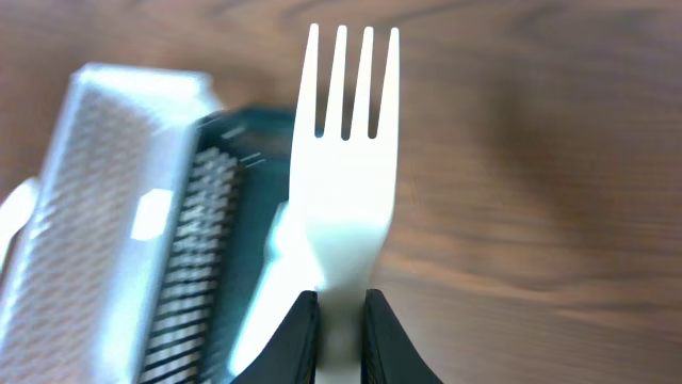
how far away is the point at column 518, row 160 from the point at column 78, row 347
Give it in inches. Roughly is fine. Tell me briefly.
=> Roughly 17 inches in a straight line.
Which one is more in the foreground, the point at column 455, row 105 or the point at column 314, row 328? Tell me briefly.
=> Closer: the point at column 314, row 328
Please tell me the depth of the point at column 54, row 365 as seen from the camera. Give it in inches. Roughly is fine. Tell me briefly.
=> Close to 12 inches.
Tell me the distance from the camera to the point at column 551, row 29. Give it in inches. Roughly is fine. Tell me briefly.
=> I'd say 13 inches.
